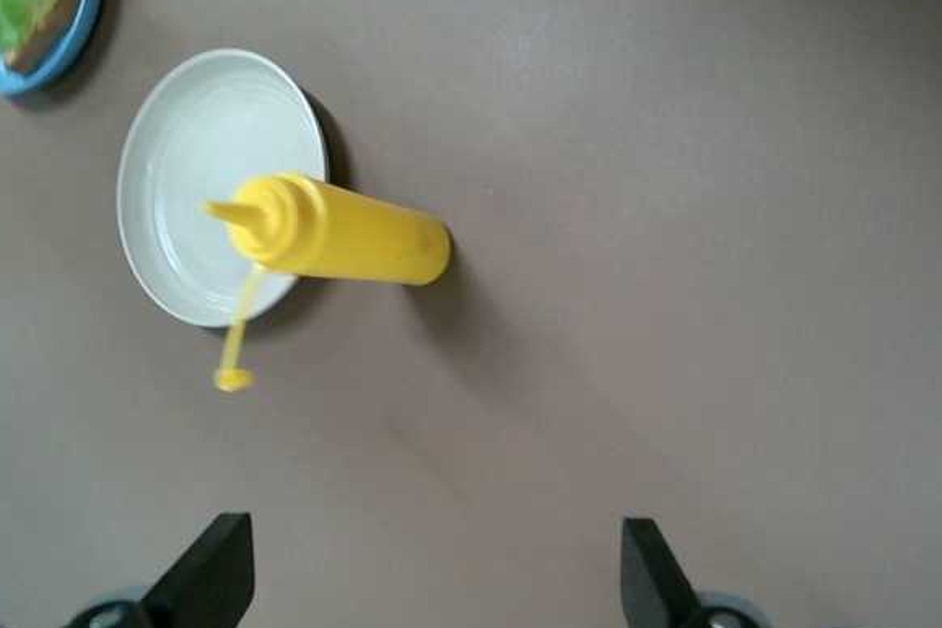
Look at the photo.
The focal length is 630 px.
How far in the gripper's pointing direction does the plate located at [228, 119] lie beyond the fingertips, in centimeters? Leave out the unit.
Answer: 32.2
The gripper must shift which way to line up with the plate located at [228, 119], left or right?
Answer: left
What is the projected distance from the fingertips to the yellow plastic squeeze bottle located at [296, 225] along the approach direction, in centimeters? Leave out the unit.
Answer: 11.7
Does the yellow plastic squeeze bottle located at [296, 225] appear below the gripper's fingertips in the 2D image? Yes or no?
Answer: No
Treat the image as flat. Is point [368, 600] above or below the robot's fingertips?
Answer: Below
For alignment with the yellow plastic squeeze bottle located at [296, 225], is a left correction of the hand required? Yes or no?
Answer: Yes
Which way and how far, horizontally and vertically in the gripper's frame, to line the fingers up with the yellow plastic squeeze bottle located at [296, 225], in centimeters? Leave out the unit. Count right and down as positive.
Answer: (-6.9, -8.0)
